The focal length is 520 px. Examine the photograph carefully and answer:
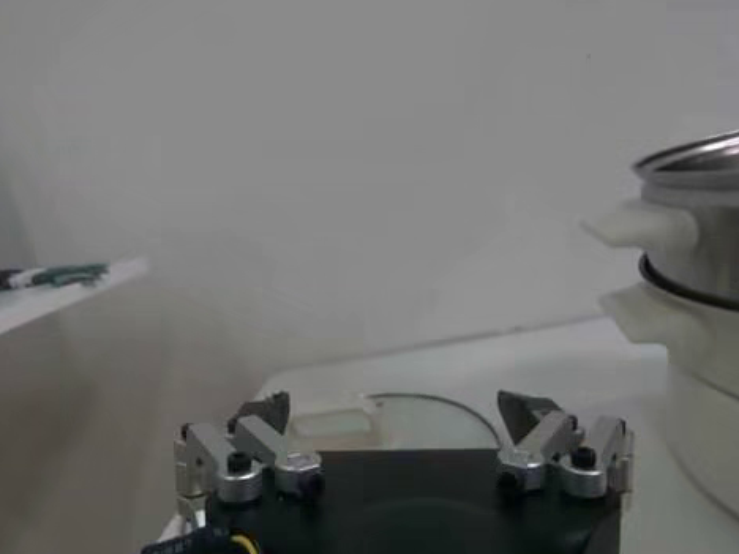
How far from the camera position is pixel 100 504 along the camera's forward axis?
83.8 cm

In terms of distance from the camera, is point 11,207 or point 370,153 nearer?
point 370,153

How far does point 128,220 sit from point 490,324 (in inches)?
20.47

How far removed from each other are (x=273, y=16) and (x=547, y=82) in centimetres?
34.4

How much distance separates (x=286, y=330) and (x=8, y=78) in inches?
20.02

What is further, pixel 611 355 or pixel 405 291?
pixel 405 291

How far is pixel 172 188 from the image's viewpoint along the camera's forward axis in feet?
2.31

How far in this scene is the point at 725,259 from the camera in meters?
0.27

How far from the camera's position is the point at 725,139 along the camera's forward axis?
0.41 meters

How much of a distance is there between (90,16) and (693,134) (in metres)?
0.77

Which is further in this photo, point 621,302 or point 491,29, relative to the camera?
point 491,29

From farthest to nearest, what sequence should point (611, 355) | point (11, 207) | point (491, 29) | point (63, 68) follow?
point (11, 207), point (63, 68), point (491, 29), point (611, 355)

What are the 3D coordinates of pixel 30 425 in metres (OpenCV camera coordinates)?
(-0.542, 0.237, 0.818)

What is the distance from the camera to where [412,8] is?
61.9 centimetres

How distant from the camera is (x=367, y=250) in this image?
69.4 centimetres

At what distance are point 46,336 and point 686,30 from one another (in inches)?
37.41

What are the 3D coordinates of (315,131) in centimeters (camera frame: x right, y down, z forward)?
(-7.0, -18.6, 66.6)

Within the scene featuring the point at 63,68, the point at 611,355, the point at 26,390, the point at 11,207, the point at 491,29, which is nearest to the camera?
the point at 611,355

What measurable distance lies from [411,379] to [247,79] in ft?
1.41

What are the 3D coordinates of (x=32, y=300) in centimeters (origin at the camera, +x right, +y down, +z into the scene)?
(-29.8, 2.1, 45.4)

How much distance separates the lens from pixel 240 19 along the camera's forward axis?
644 millimetres

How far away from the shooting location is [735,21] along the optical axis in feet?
1.92

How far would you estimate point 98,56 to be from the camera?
67.5 cm
